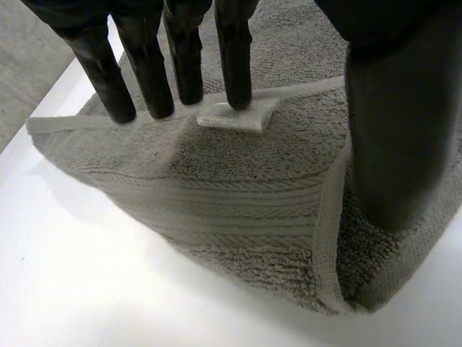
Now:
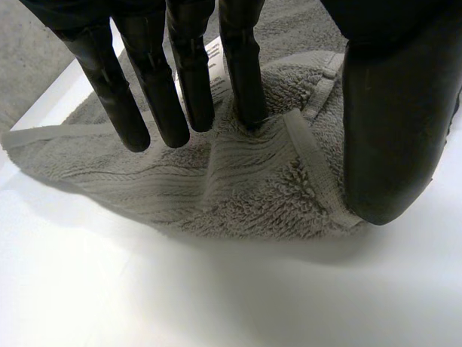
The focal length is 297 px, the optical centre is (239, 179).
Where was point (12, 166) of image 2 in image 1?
[36, 151]
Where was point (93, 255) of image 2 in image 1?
[110, 251]
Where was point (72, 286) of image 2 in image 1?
[92, 280]
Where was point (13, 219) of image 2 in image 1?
[39, 207]
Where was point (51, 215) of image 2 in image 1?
[72, 207]
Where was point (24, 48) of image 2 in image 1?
[41, 27]
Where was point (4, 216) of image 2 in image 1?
[31, 202]
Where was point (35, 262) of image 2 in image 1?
[59, 252]
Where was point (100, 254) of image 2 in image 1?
[116, 251]
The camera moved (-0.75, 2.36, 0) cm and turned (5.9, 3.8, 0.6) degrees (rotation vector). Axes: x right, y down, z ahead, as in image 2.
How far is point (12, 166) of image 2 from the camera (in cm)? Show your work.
Match in image 1: (36, 151)
Lens distortion: small
With the camera's turn undone = (36, 151) rotated by (-5.9, -3.8, -0.6) degrees = (6, 183)
Parallax in y = 183 − 166 = 17 px
Pixels from centre = 183 − 179 = 4 px
Depth = (focal length × move down − pixels from centre × move ahead) ÷ parallax = (297 × 2.36 − 4 × 0) ÷ 17 = (700.92 − 0) ÷ 17 = 700.92 ÷ 17 = 41.2 cm
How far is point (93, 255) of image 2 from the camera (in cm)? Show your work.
Match in image 1: (110, 251)
Lens distortion: small
With the camera's turn undone = (110, 251) rotated by (-5.9, -3.8, -0.6) degrees = (82, 289)
Parallax in y = 289 − 255 = 34 px
Pixels from centre = 289 − 179 = 110 px
Depth = (focal length × move down − pixels from centre × move ahead) ÷ parallax = (297 × 2.36 − 110 × 0) ÷ 34 = (700.92 − 0) ÷ 34 = 700.92 ÷ 34 = 20.6 cm
